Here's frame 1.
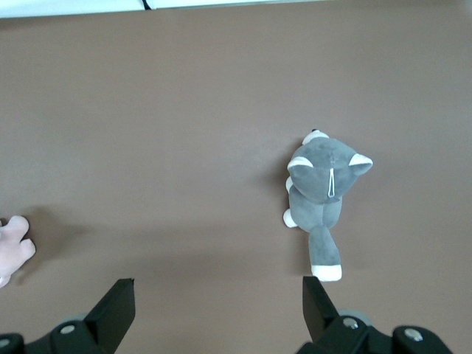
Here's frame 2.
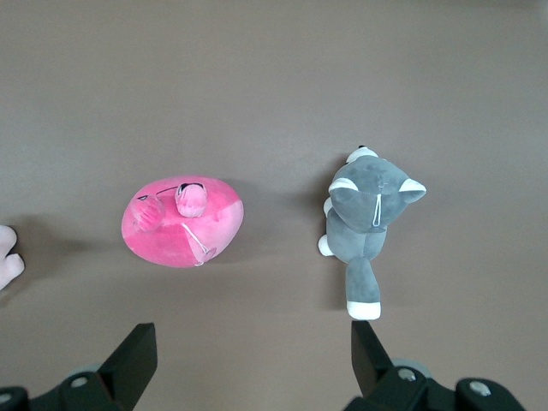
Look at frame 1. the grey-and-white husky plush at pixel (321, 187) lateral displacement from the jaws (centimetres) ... right: 15.3
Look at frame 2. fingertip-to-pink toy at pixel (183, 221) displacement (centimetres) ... left: 11.4, up: 0.6, forward: 29.4
